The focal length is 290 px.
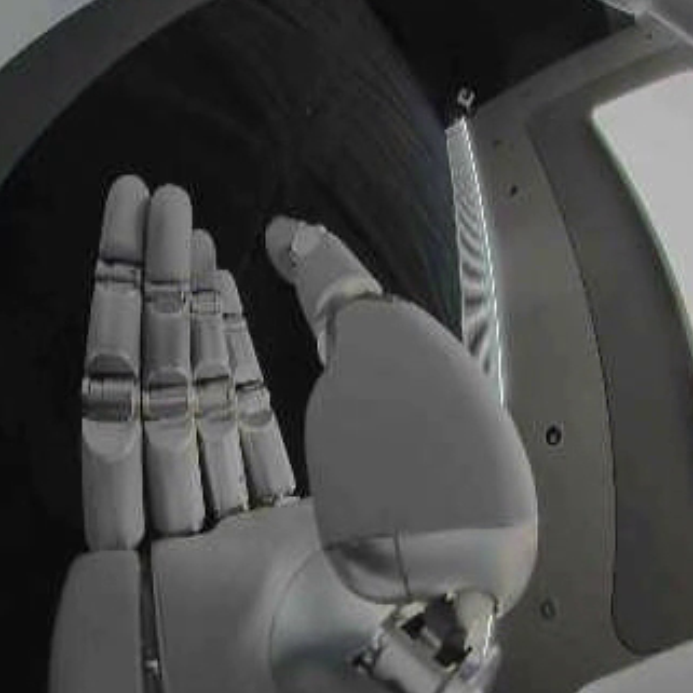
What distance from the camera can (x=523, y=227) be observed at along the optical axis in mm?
1893

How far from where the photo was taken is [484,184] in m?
2.309

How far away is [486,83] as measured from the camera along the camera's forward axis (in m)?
2.418

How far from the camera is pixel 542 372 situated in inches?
61.53

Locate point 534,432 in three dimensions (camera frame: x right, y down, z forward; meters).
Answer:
(1.105, 0.402, 1.508)

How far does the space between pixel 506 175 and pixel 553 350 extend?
1.298 metres

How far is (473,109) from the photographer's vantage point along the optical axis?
2.679m

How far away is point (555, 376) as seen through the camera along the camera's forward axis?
149.1 centimetres

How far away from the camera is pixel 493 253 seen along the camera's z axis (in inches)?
81.70

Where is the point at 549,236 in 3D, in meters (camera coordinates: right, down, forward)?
(1.412, -0.575, 1.706)

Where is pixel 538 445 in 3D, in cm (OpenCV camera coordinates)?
(111.3, 45.4, 146.7)

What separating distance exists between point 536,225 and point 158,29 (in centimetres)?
227.4

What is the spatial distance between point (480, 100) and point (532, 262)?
1856 millimetres

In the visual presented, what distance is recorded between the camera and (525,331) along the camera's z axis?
1719 mm

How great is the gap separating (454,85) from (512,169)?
1.160m

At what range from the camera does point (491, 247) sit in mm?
2105
